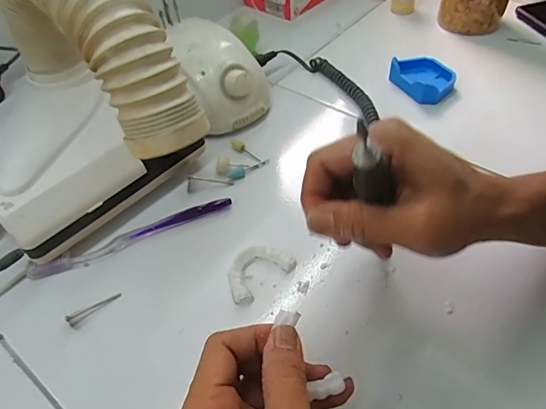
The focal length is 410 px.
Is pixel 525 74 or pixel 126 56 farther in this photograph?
pixel 525 74

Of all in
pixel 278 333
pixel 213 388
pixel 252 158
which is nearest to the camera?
pixel 213 388

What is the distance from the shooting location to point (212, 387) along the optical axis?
224 millimetres

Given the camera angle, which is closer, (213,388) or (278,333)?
(213,388)

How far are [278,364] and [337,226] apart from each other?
86mm

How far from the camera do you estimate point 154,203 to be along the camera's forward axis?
40.8 centimetres

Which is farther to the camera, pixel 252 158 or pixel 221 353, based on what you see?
pixel 252 158

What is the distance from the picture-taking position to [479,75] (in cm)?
52.3

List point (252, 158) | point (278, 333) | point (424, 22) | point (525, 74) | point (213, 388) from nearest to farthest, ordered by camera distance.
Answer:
point (213, 388) < point (278, 333) < point (252, 158) < point (525, 74) < point (424, 22)

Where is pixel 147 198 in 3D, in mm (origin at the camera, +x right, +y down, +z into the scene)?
(-125, -6, 407)

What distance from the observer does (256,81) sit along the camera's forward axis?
1.516ft

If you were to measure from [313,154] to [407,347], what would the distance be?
169mm

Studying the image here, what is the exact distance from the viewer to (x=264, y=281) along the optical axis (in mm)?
348

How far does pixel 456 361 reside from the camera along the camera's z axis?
0.307 metres

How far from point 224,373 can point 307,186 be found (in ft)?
0.400

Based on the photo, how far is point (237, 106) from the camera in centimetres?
45.4

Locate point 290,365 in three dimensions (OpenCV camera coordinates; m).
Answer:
(0.010, 0.089, 0.226)

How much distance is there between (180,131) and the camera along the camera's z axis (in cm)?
28.6

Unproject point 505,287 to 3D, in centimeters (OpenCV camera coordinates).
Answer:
(18.7, 6.7, 32.8)

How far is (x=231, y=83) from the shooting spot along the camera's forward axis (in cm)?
44.4

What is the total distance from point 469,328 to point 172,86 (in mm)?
289

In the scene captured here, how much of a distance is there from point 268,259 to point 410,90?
11.55 inches

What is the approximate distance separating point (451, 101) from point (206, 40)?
0.299m
